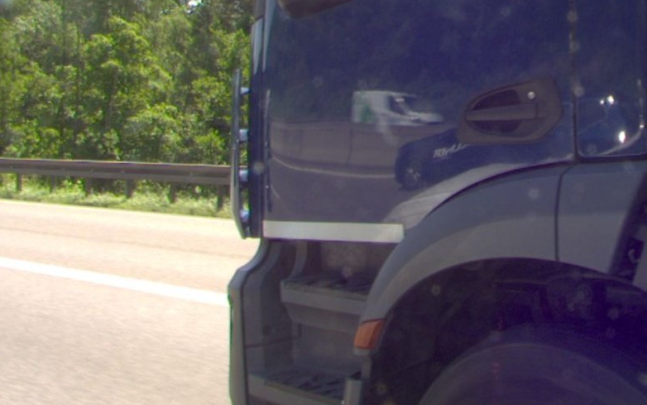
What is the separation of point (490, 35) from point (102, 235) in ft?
33.3

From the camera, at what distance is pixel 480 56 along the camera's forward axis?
2.01m

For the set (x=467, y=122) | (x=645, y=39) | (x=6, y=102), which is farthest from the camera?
(x=6, y=102)

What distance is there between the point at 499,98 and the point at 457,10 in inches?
10.0

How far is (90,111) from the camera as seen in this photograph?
40404 millimetres

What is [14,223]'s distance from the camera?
13420 mm

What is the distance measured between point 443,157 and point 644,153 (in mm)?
575

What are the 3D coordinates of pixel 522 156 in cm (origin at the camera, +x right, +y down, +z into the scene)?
(48, -10, 193)

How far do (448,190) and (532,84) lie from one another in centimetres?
36

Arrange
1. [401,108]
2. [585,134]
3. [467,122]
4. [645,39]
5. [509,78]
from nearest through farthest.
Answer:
[645,39]
[585,134]
[509,78]
[467,122]
[401,108]

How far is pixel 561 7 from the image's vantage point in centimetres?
183

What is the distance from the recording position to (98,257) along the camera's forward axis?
977cm

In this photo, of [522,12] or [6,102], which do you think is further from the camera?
[6,102]

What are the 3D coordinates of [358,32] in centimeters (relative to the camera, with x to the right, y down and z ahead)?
(10, -46, 232)

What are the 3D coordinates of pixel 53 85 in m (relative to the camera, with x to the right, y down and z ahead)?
(-14.17, -6.22, 47.95)

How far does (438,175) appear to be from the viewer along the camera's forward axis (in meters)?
2.14

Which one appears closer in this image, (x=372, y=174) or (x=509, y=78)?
(x=509, y=78)

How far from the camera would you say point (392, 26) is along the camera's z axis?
222 centimetres

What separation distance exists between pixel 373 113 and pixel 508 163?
0.47 metres

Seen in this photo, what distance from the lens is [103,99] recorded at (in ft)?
132

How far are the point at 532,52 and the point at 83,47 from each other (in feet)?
141

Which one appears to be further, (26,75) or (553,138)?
(26,75)

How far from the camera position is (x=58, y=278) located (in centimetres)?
870
